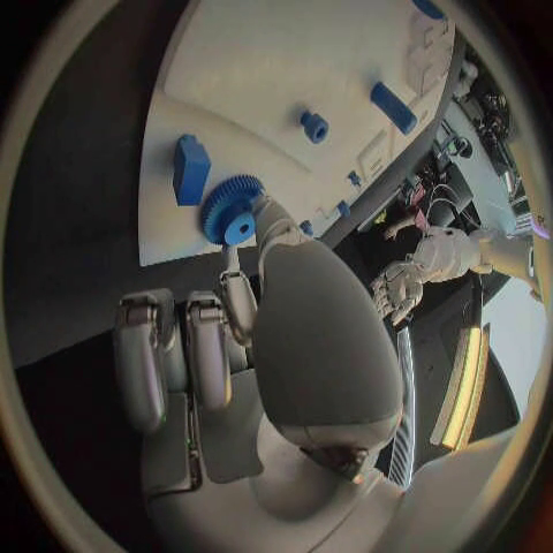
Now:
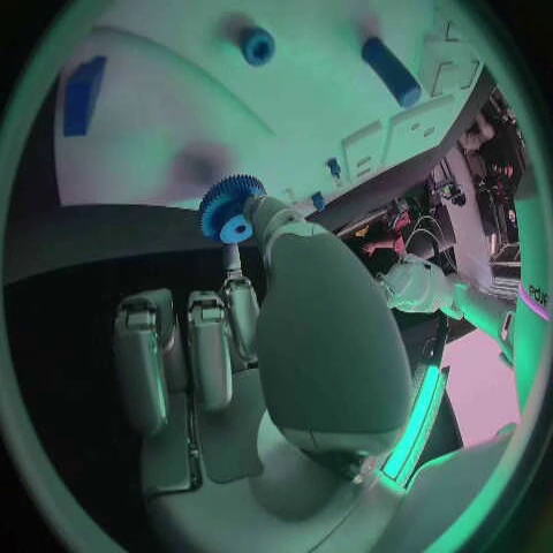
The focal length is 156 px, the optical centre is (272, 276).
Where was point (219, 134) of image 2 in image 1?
[274, 184]
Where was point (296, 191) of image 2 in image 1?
[325, 207]
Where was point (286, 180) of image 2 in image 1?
[318, 201]
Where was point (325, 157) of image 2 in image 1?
[346, 173]
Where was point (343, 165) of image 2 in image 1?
[361, 173]
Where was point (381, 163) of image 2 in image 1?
[390, 157]
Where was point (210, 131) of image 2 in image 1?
[268, 184]
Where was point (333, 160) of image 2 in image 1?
[352, 173]
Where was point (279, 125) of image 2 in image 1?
[316, 165]
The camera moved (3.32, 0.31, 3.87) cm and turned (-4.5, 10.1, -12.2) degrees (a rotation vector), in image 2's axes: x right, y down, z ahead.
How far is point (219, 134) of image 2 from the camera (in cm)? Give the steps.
Match in image 1: (274, 184)
Lens distortion: too large to triangulate
Depth ≈ 9.3 cm
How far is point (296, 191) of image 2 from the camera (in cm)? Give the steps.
Match in image 1: (325, 207)
Lens distortion: too large to triangulate
Depth ≈ 22.9 cm
